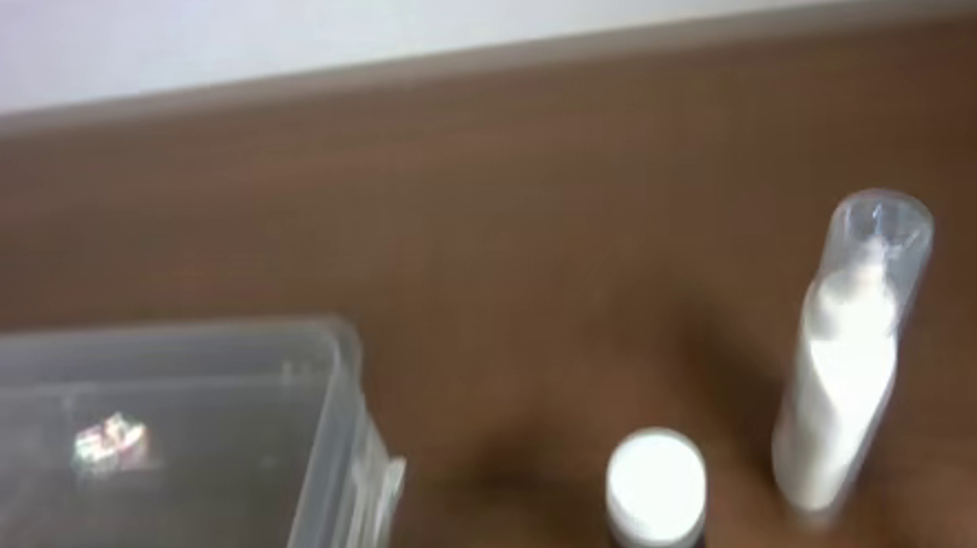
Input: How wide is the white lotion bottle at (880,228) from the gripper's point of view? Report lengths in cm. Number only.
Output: 3.3
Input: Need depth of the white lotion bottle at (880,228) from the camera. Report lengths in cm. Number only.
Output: 22.4
